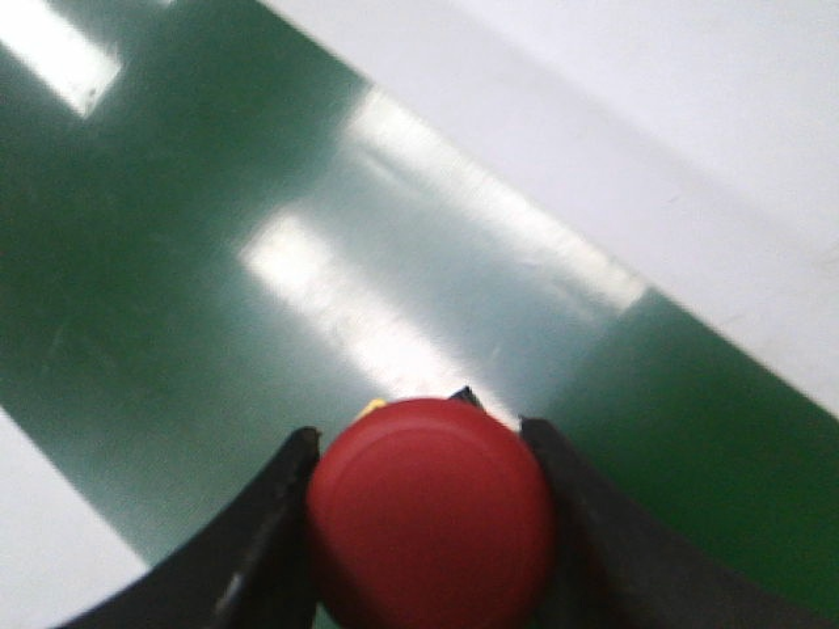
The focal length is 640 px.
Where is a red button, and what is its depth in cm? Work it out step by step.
Position in the image: (433, 527)
Edge pixels: (308, 513), (553, 513)
Span in pixels = 553 - 308 = 245 px
Actual span ~ 3.5 cm
Depth = focal length * actual span / span in pixels = 640 * 3.5 / 245 = 9.1 cm
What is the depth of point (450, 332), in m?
0.181
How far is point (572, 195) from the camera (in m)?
0.257
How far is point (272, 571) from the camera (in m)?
0.080
